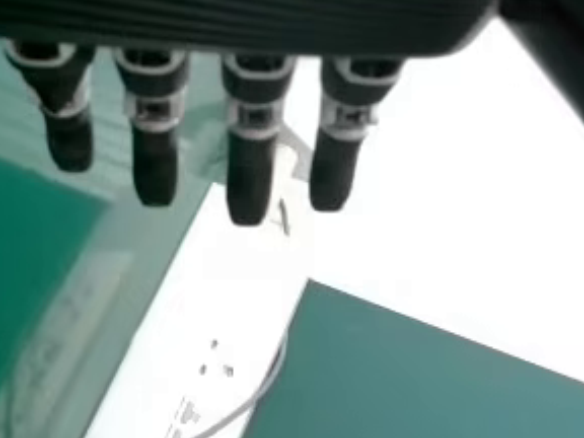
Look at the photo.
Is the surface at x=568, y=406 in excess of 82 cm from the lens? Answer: No
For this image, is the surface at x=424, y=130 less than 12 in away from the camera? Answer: No
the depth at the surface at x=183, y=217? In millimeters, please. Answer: 648 mm
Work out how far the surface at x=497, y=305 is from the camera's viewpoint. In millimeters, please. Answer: 668 mm
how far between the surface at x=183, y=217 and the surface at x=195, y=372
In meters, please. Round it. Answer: 0.13 m
